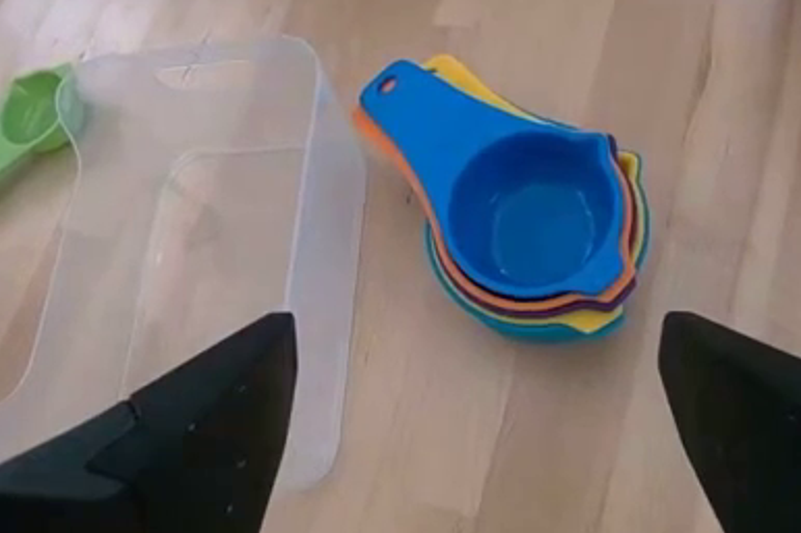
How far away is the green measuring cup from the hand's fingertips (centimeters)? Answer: The separation between the fingertips and the green measuring cup measures 39.9 centimetres.
